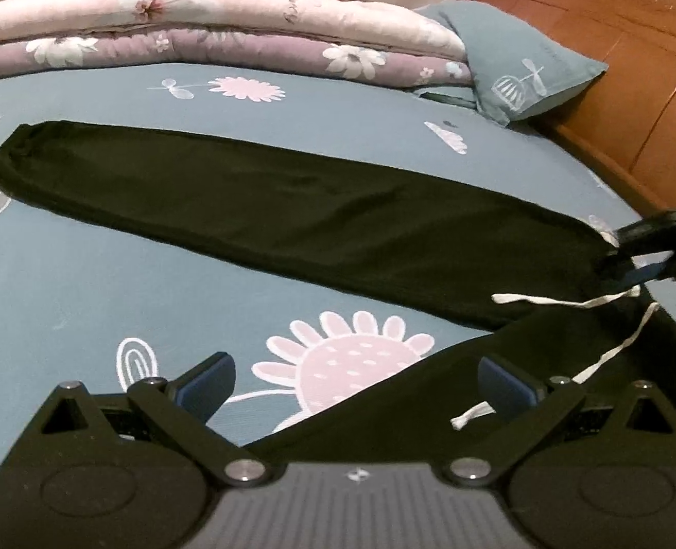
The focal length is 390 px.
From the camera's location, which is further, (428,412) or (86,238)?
(86,238)

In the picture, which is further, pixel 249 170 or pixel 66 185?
pixel 249 170

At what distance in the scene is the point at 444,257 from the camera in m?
0.380

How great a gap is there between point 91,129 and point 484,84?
964 millimetres

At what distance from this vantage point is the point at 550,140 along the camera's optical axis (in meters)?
0.987

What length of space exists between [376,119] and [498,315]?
486 millimetres

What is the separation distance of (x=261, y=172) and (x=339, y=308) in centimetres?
20.1

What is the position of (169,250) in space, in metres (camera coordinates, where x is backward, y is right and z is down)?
(-0.301, -0.143, -0.020)

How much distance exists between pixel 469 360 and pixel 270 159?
0.320m

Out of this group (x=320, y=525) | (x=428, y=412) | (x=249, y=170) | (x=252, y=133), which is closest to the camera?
(x=320, y=525)

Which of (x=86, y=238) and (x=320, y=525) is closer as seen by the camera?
(x=320, y=525)

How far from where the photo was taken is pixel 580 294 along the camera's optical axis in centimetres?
37.6

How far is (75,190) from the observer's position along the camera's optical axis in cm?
31.3

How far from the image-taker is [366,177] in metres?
0.463

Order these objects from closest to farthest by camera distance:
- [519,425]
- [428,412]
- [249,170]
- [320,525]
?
[320,525], [519,425], [428,412], [249,170]

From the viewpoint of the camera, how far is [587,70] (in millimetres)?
813

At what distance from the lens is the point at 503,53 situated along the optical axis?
884 mm

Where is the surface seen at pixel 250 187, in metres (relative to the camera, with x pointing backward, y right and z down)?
(-0.391, -0.093, -0.092)

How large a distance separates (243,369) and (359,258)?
6.08 inches

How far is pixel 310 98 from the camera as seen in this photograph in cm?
68.6

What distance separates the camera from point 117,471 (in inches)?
2.12

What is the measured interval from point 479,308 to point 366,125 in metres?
0.431

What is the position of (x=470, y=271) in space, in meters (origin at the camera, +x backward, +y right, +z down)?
(-0.371, 0.134, -0.003)
